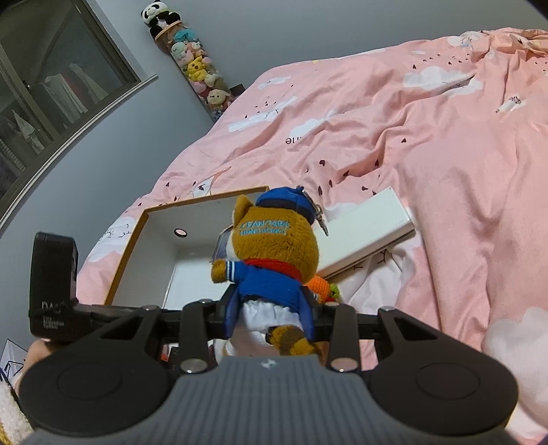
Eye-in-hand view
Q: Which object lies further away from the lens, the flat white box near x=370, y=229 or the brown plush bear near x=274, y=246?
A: flat white box
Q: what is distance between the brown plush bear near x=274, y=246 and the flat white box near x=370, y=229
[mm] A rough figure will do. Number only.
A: 190
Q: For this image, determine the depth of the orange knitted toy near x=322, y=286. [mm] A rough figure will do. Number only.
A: 286
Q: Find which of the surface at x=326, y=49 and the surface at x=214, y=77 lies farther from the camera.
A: surface at x=214, y=77
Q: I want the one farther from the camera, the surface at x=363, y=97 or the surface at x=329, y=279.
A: surface at x=363, y=97
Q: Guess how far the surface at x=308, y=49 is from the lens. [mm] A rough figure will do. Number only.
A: 1561
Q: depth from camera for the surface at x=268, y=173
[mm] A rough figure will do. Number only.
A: 516
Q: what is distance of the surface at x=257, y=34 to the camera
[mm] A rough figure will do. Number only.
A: 1543
